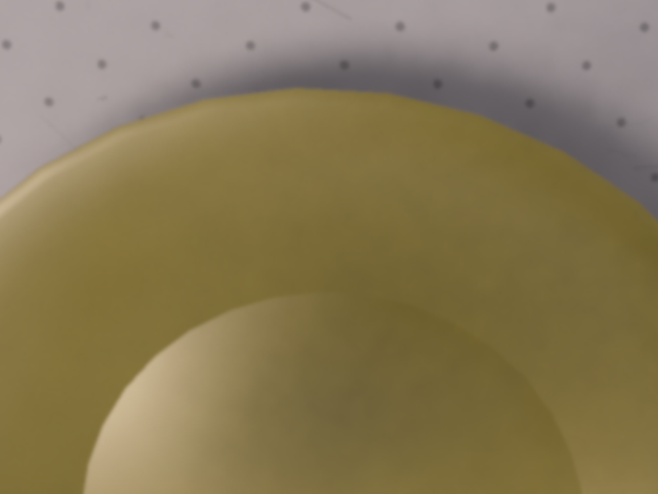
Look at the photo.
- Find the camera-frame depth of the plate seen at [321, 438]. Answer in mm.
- 199 mm
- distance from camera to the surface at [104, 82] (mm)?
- 194 mm
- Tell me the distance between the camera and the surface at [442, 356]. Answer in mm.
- 193 mm
